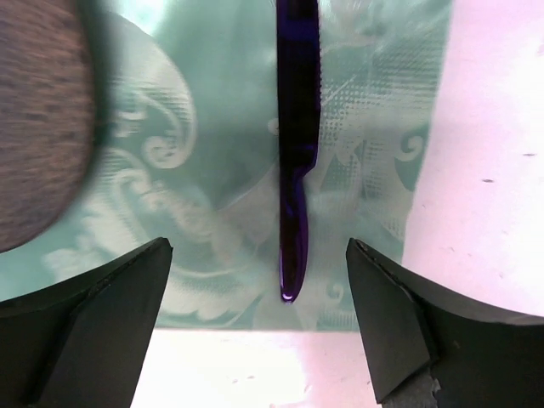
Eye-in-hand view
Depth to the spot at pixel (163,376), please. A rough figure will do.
29 cm

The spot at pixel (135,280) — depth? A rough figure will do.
11 cm

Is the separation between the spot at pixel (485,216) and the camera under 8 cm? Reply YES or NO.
NO

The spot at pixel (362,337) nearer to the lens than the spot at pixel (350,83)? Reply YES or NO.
YES

